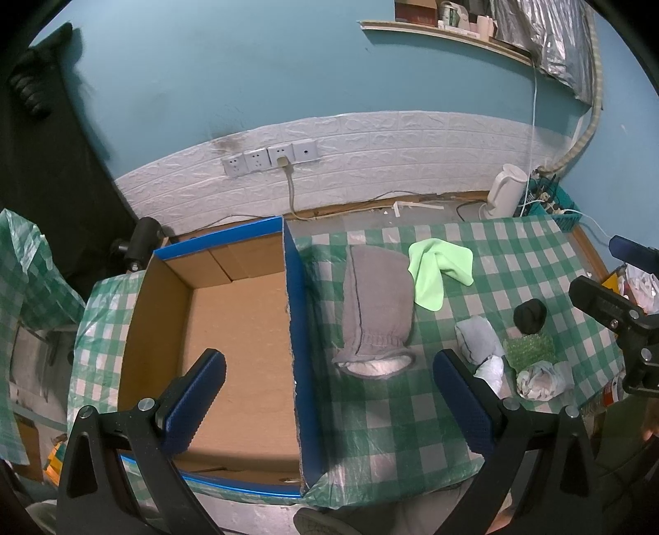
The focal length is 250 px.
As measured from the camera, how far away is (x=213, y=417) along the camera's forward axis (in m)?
0.29

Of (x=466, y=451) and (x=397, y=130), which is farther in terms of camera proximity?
(x=397, y=130)

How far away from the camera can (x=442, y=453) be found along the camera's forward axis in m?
0.23

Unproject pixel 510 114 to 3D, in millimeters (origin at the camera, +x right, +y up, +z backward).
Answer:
(719, 643, -645)

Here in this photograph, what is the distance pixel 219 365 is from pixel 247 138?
828 mm

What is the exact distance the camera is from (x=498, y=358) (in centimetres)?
26.3

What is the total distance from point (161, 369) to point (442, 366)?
1.200 ft

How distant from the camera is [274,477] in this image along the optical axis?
207 mm

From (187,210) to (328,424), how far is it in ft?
3.23

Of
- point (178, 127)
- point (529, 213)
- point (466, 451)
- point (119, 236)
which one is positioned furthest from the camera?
point (529, 213)

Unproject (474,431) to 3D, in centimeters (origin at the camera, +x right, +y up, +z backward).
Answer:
(4.8, -5.1, -6.2)

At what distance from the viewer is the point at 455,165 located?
2.835 feet

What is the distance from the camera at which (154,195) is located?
815 mm

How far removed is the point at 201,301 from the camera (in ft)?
1.29

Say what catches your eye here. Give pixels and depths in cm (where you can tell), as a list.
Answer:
- green checked cloth (515, 255): 39.1 cm
- blue cardboard box (295, 313)
- light green cloth (439, 268): 36.8 cm
- black ball (529, 315): 28.4 cm
- green sponge (529, 350): 28.2 cm
- grey rolled sock (476, 338): 28.7 cm

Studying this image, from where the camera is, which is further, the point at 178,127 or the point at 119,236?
the point at 119,236

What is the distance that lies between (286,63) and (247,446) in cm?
87.5

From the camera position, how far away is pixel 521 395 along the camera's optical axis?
0.23 m
